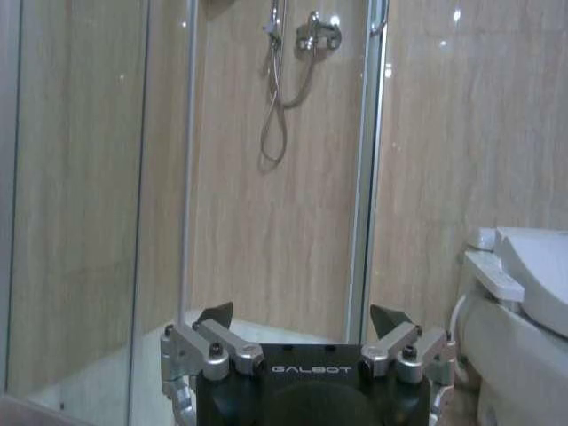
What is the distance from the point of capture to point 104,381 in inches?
33.63

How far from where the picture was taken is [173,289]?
0.702 metres

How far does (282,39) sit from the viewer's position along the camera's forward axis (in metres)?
1.417

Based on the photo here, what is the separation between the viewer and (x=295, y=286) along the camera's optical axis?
1378 mm

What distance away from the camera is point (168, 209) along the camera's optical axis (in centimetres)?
70.0

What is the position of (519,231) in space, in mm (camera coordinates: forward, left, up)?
(975, -779, -46)

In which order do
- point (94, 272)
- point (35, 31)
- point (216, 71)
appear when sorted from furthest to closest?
point (216, 71) > point (94, 272) > point (35, 31)

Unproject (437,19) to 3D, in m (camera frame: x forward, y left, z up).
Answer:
(1.265, -0.651, 0.638)

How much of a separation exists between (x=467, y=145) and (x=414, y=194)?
265 mm

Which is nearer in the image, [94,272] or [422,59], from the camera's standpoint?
[94,272]

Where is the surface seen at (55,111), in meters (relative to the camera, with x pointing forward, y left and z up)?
(0.774, 0.630, 0.206)

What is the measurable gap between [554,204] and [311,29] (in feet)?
3.742

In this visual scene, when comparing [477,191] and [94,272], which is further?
[477,191]

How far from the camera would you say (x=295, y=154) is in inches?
54.75

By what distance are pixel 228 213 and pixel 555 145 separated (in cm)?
141.7

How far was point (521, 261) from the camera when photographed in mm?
819

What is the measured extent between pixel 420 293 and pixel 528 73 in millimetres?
806

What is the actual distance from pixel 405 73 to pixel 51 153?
1.314 m

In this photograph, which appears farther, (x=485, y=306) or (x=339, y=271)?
(x=339, y=271)

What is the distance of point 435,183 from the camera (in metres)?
1.254

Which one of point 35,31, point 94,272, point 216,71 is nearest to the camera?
point 35,31

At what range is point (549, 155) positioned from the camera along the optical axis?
116.4 centimetres

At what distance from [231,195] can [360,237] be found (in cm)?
75.8
